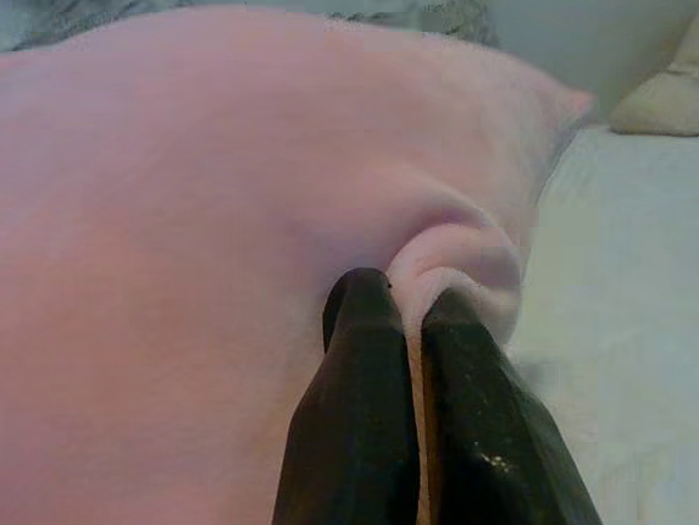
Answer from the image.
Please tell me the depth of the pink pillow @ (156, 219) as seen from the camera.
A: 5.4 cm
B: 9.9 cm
B
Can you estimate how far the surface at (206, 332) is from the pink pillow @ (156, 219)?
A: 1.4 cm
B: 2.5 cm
B
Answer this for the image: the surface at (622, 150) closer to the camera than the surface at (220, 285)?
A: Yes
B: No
B
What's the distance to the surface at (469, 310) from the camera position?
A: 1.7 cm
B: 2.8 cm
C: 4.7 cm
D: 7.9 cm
D
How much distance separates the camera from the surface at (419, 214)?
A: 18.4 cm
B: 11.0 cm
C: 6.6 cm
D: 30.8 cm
B
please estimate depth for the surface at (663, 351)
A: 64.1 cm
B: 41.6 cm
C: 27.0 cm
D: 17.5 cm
B
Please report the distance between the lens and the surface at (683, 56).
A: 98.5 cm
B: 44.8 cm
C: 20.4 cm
A
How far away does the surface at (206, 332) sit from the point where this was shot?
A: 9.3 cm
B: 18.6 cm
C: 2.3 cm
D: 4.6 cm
A
